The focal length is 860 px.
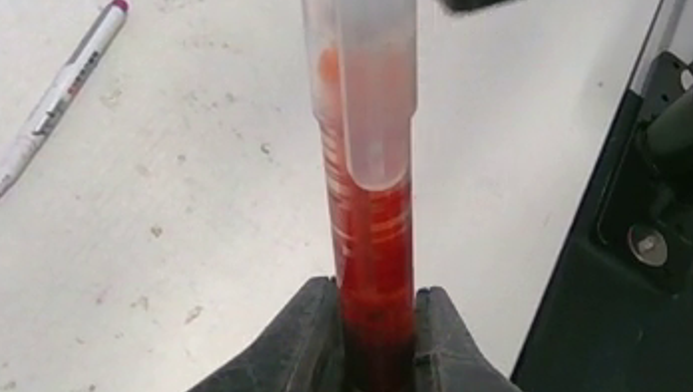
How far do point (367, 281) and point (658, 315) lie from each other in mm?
453

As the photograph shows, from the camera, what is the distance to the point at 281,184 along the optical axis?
45.8 centimetres

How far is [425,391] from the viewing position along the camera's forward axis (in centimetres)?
9.6

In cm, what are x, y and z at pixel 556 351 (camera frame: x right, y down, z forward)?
(11.8, 8.7, 47.4)

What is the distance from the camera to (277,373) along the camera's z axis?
0.101m

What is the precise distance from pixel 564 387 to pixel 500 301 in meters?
0.058

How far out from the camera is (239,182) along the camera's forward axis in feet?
1.476

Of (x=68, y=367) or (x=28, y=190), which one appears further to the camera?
(x=28, y=190)

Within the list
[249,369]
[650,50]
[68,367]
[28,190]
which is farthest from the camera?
[650,50]

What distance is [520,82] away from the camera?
56.6 cm

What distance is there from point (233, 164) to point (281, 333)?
13.49 inches

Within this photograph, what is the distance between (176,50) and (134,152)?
0.228ft

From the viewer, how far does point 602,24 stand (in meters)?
0.632

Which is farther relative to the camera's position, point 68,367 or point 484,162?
point 484,162

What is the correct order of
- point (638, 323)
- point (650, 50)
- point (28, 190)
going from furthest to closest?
point (650, 50) > point (638, 323) > point (28, 190)

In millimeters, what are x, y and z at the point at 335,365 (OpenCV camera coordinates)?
(-1, 22, 113)

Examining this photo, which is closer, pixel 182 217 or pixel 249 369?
pixel 249 369

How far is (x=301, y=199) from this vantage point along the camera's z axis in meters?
0.459

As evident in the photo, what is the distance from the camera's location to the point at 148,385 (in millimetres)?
385

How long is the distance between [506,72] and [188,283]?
0.268 meters

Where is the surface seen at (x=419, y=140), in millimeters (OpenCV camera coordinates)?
(44, -33, 510)

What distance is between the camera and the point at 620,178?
0.547 metres
